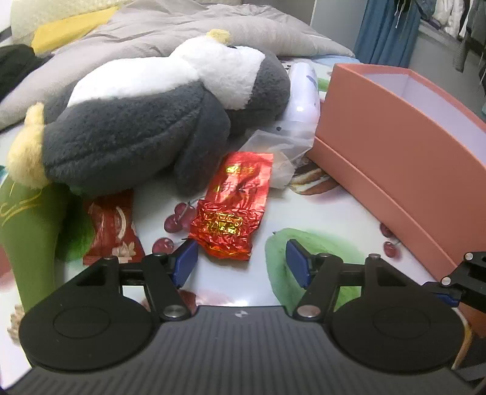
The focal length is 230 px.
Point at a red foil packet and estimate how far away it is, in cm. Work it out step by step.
Location: (234, 207)
Endpoints: (206, 194), (264, 212)
Apparent size = sqrt((264 - 206)**2 + (212 - 194)**2) = 61 px
Physical size ~ 5.1 cm
Depth = focal length * physical size / apparent size = 230 * 5.1 / 61 = 19.2 cm
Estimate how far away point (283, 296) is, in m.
0.15
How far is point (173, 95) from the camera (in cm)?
16.5
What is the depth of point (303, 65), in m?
0.36
